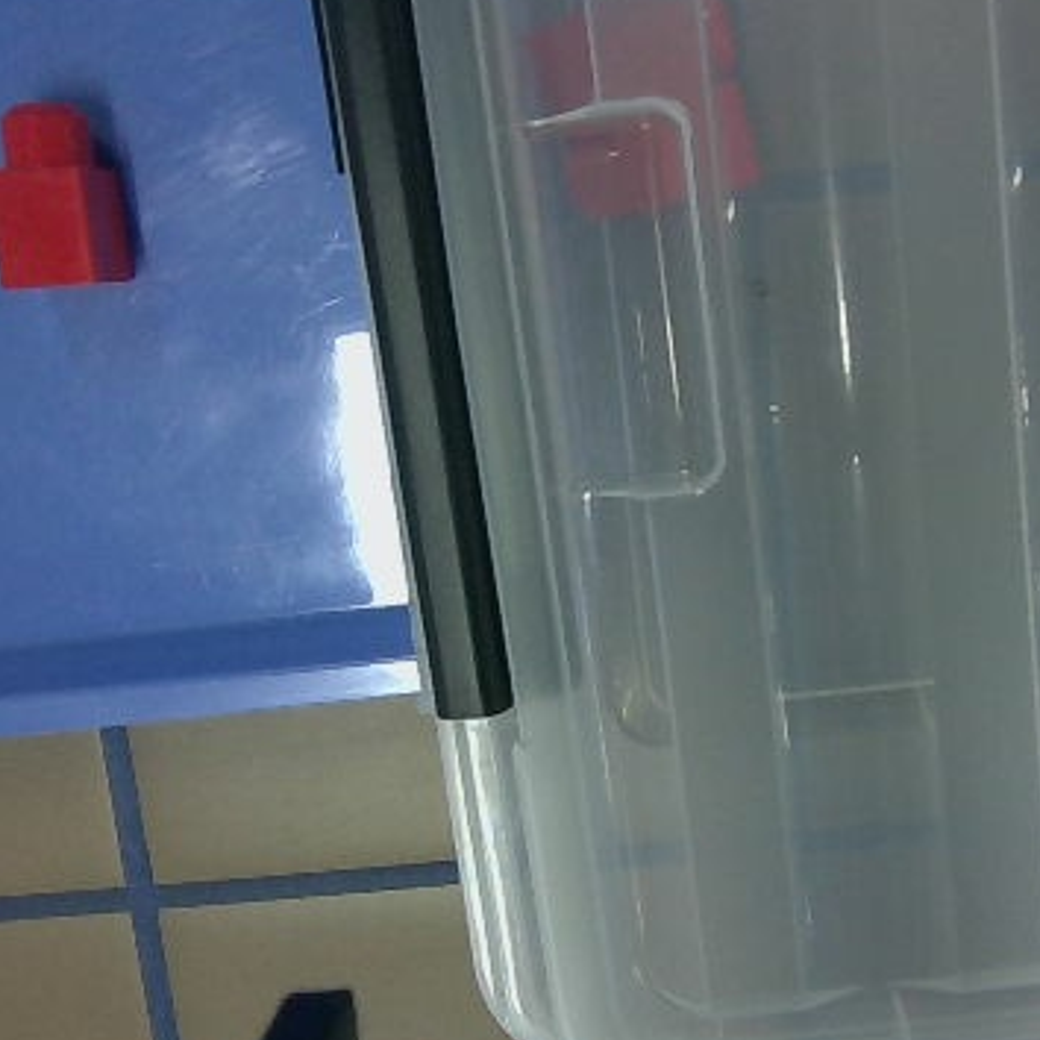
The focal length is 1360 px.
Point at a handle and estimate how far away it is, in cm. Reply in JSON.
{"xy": [409, 318], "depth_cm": 28.6}
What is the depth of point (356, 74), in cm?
27.8
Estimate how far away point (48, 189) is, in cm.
42.2
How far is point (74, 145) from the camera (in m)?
0.429
